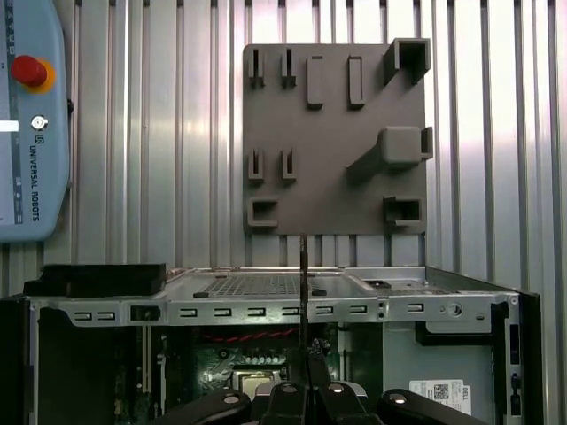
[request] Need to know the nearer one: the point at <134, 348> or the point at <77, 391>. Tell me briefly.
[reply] That would be the point at <77, 391>.
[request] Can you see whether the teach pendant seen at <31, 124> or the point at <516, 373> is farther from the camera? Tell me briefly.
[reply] The teach pendant seen at <31, 124> is farther.
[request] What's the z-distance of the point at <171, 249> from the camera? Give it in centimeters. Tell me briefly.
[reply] Estimated at 39.7 centimetres.
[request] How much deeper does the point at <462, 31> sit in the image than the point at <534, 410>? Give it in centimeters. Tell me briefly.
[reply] Estimated 17.9 centimetres.
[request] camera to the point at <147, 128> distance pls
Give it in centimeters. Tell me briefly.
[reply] Its depth is about 40.0 centimetres.
